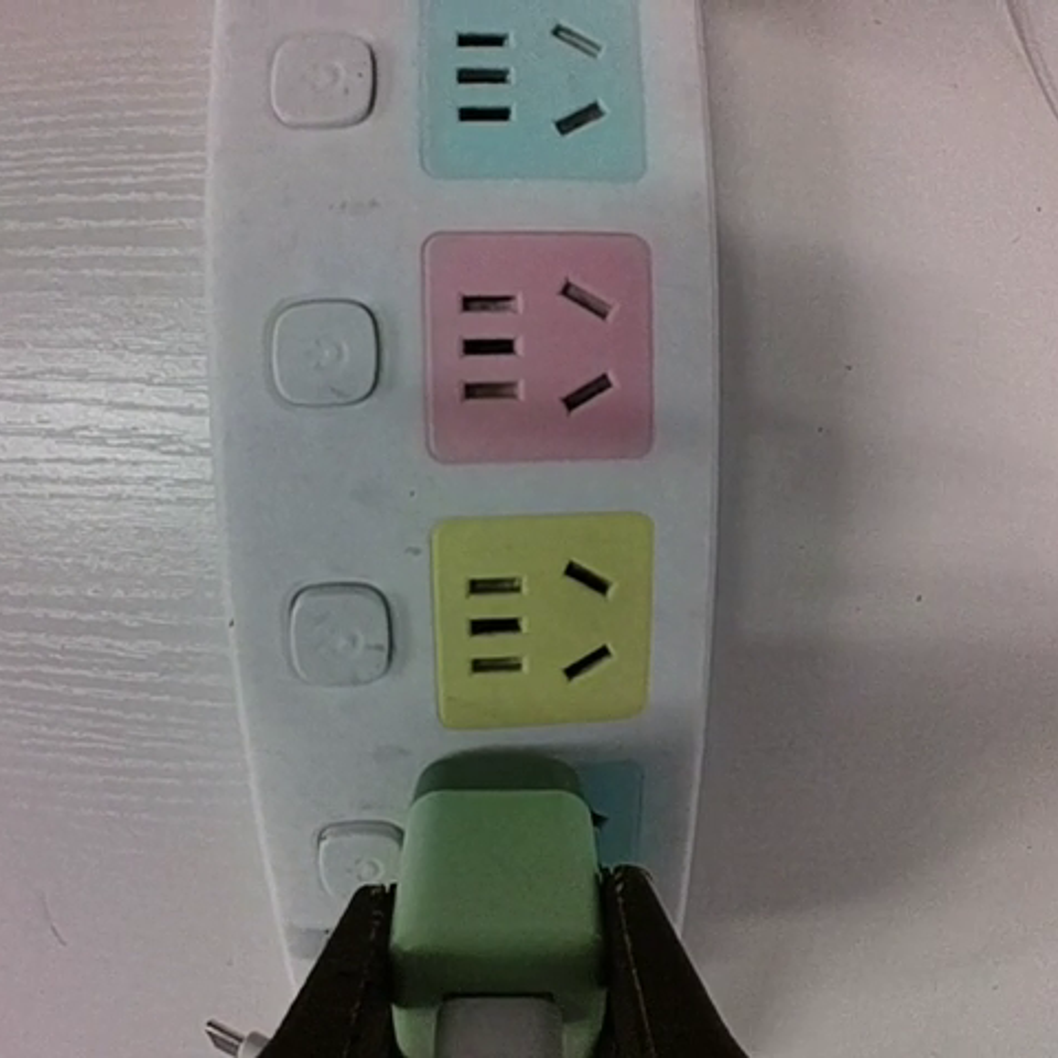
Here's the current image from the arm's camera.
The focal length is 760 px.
Q: Suppose a depth-based mist overlay is applied to the picture. Which of the end blue socket located at [622, 810] or the green plug located at [497, 893] would be hidden less by the mist?
A. the end blue socket
B. the green plug
A: B.
Q: Would the lens need a shorter focus distance for the end blue socket located at [622, 810] than for the green plug located at [497, 893]?
A. no
B. yes
A: A.
